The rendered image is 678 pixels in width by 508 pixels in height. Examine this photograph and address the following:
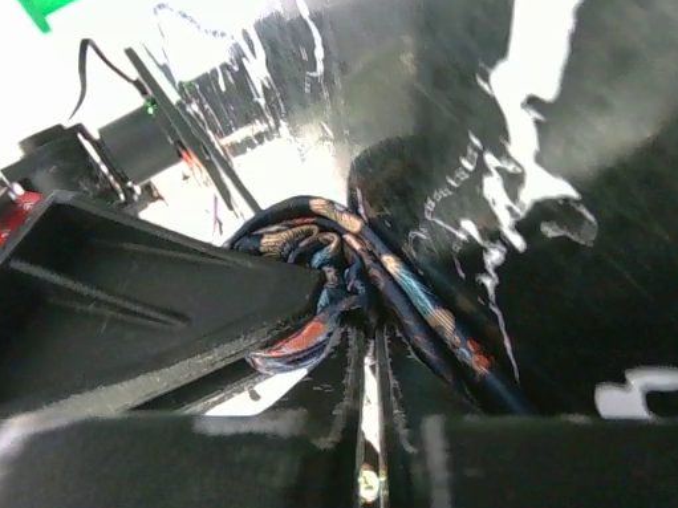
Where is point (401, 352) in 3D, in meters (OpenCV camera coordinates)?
(0.014, 0.022, 0.117)

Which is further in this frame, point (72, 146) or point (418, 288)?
point (72, 146)

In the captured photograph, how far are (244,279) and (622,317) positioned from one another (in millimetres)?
102

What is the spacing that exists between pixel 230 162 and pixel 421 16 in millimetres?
283

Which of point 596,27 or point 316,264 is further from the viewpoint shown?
point 316,264

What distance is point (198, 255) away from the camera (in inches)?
5.83

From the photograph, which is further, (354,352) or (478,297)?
(354,352)

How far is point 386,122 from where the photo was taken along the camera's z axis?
8.7cm

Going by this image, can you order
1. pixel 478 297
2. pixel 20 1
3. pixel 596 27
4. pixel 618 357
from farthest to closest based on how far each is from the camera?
pixel 20 1 → pixel 478 297 → pixel 618 357 → pixel 596 27

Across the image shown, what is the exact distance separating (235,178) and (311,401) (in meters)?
0.29

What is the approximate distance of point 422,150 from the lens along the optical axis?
81mm

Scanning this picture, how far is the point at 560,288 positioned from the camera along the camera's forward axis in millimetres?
66

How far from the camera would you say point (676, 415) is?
5.9 centimetres

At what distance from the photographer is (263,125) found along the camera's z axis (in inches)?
7.04

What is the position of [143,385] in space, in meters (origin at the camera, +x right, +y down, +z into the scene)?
(-0.047, 0.032, 0.129)

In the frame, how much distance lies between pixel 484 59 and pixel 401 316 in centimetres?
7.6

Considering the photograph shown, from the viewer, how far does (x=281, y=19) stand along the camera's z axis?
4.07 inches

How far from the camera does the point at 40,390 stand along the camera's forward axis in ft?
0.42

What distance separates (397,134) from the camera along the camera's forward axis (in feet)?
0.28

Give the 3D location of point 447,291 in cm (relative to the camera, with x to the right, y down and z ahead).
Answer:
(2.3, 0.8, 10.7)

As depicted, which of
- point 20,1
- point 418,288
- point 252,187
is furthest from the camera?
point 20,1

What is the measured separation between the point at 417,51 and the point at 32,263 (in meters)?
0.12
